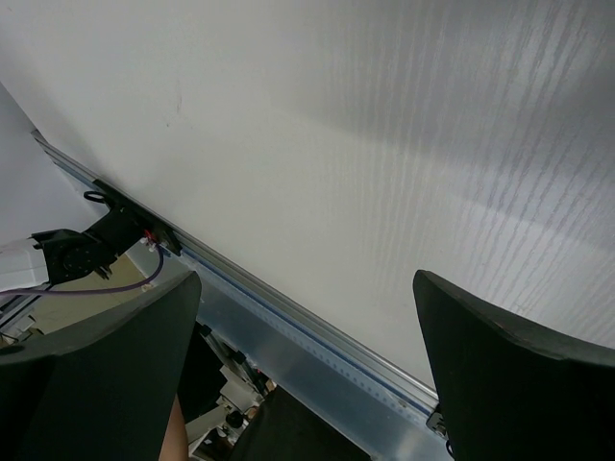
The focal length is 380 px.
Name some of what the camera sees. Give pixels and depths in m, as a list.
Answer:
- rail (289,322): 0.484 m

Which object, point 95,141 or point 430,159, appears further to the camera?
point 95,141

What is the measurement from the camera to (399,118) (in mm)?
170

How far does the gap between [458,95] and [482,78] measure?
0.011 m

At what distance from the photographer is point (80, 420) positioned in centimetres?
7.4

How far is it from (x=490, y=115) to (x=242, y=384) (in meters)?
1.140

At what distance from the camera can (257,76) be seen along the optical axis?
0.686 ft

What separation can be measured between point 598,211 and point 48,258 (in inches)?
22.80

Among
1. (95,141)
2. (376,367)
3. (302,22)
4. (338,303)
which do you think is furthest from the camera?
(95,141)

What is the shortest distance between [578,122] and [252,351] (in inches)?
30.41

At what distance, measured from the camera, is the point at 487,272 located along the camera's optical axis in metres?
0.203

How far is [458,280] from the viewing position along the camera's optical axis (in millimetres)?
222

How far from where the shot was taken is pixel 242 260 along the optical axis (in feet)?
1.462

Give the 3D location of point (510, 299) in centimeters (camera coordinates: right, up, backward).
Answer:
(11.2, -3.5, -20.5)

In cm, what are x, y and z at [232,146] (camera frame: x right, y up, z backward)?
(-5.7, 6.6, -27.7)

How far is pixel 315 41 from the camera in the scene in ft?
0.557

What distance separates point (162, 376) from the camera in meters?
0.114

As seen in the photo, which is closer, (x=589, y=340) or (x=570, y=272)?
(x=570, y=272)
